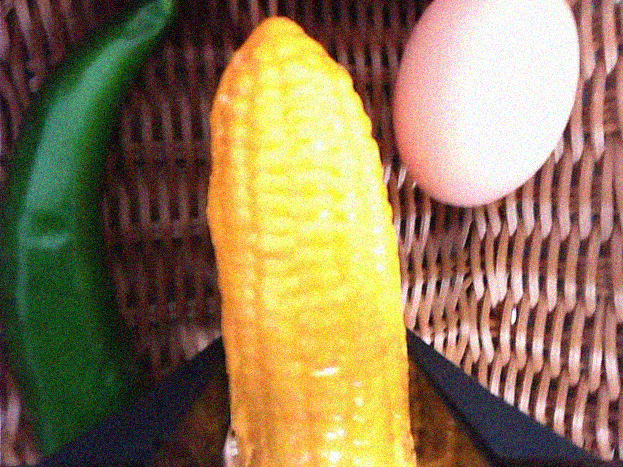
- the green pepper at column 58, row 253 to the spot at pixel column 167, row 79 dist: 5.6 centimetres
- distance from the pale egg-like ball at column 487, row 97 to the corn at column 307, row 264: 6.3 centimetres
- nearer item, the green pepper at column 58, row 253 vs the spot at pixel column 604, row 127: The green pepper at column 58, row 253
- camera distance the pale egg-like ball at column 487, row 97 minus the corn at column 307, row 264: 2.5 centimetres
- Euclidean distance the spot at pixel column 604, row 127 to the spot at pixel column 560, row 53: 2.9 centimetres
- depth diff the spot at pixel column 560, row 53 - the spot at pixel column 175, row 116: -2.0 centimetres
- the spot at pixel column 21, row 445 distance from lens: 11.3 centimetres
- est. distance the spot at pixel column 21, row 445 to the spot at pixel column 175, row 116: 9.5 centimetres
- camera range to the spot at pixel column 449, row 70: 11.1 centimetres
